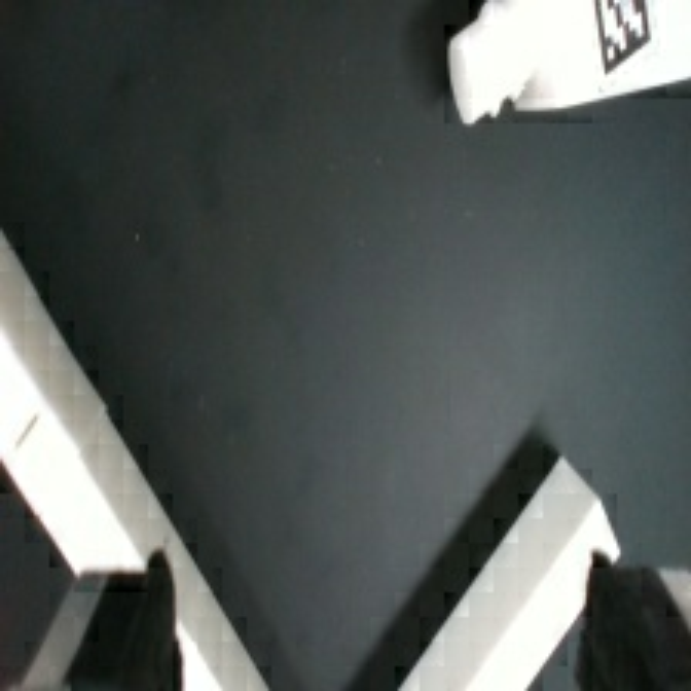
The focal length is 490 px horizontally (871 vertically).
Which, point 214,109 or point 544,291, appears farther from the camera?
point 544,291

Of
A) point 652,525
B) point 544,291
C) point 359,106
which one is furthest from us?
point 652,525

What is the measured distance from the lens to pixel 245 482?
220 millimetres

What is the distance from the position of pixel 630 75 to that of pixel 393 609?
0.165 meters

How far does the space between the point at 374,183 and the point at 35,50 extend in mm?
135

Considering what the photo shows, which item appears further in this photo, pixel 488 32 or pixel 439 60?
pixel 439 60

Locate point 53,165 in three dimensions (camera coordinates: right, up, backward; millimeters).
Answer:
(-116, 39, -192)

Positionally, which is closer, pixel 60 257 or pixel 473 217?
pixel 60 257

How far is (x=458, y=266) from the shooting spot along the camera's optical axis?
0.730 ft

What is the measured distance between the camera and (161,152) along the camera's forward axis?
0.647 ft

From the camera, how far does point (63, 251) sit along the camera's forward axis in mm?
196

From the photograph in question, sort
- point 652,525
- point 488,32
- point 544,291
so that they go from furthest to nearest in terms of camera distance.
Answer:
point 652,525 → point 544,291 → point 488,32

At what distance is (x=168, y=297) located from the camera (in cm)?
20.4

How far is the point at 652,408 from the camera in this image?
0.248 meters

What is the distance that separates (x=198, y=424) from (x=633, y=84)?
7.56 inches

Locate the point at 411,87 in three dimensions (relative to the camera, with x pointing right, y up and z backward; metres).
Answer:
(0.026, 0.061, -0.209)

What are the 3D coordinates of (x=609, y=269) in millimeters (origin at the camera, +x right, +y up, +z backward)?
(124, 19, -235)

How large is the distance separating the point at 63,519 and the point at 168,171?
8.4 centimetres

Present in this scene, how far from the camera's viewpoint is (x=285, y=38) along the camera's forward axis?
19.9 centimetres

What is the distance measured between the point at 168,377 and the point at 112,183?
4.9 cm

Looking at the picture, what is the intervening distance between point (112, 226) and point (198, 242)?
0.110ft

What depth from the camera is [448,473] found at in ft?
0.770

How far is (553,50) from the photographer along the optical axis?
184 mm
